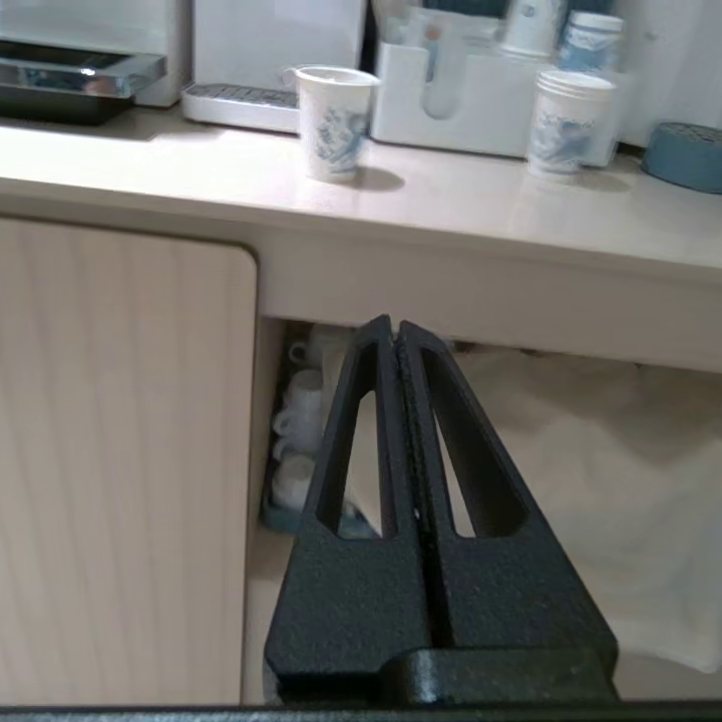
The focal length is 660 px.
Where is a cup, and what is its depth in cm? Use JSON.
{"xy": [335, 88], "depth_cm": 56.2}
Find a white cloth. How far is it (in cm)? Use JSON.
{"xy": [683, 462], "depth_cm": 81.0}
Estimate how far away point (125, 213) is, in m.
0.55
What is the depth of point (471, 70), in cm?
70.1
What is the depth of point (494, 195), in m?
0.64
